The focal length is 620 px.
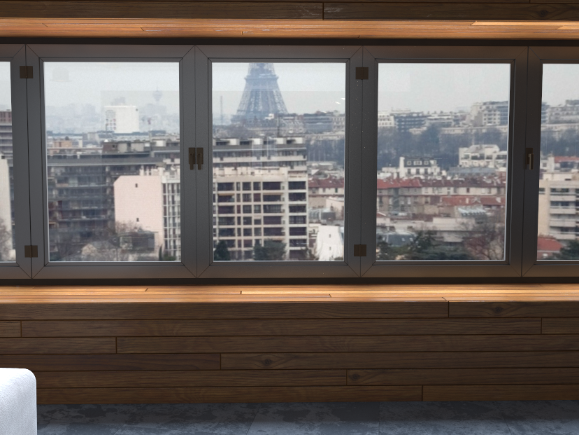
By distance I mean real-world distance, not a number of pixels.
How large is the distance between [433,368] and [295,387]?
2.39 feet

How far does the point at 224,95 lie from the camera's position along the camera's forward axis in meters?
3.56

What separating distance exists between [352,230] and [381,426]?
1.14m

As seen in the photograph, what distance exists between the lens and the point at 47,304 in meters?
3.14

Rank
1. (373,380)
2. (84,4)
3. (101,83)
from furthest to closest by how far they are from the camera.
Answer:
(101,83), (373,380), (84,4)

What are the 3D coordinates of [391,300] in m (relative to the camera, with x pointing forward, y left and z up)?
(3.26, -0.53, -0.43)

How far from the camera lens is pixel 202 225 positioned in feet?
11.8

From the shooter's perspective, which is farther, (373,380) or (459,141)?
(459,141)

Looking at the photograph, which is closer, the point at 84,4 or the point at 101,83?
the point at 84,4

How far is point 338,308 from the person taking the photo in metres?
3.22

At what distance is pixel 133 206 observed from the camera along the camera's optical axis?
3.59 m

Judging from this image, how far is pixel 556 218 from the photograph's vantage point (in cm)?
373

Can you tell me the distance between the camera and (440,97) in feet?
11.9

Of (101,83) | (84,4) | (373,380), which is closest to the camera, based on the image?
(84,4)

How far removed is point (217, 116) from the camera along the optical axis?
11.7 feet

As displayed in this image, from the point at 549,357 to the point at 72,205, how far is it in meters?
2.75

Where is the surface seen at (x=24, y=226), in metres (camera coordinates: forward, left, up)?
(3.54, 1.54, -0.05)

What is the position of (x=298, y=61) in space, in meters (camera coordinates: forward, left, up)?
(3.56, -0.05, 0.90)

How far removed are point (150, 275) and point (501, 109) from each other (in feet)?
7.43

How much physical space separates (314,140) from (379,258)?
0.80 meters

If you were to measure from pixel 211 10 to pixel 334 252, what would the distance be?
60.2 inches

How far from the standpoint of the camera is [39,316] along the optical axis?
3142mm

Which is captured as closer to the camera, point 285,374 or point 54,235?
point 285,374
